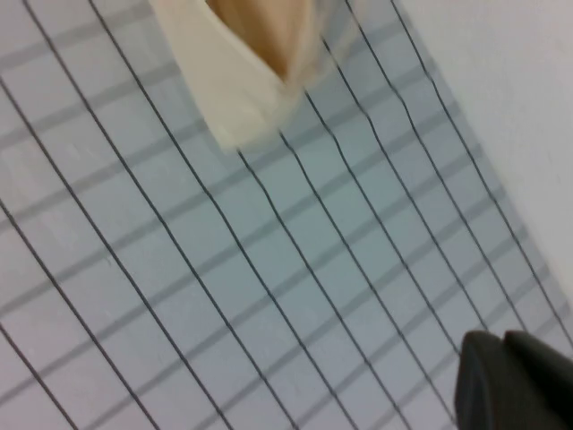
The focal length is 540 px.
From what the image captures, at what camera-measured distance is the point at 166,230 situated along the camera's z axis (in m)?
0.409

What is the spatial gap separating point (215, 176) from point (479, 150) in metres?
0.292

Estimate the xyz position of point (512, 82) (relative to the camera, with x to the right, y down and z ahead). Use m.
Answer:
(0.223, -0.132, 0.519)

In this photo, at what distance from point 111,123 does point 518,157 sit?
40.2 centimetres

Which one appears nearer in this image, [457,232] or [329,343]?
[329,343]

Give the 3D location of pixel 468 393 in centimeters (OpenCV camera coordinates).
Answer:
(3.7, 3.4, 10.7)

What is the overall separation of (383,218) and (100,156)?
0.841 ft

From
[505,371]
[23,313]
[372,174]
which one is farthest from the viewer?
[372,174]

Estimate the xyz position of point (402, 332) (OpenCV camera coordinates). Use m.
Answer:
(0.116, 0.105, 0.506)

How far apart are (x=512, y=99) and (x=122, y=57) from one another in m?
0.366

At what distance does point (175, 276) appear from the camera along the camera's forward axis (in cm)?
41.1

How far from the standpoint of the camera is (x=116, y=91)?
0.399m

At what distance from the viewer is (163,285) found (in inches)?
16.00

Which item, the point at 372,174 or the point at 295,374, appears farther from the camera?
the point at 372,174

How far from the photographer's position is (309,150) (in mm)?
471

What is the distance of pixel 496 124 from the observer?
55.3 centimetres

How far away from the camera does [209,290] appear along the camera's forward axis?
1.385 feet

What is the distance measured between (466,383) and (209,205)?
333 mm

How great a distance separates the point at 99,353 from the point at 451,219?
0.351 metres

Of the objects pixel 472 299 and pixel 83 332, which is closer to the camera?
pixel 83 332

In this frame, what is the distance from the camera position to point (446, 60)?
54.1 cm

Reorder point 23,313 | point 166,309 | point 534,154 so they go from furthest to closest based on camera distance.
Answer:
point 534,154
point 166,309
point 23,313

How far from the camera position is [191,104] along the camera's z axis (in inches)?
16.69
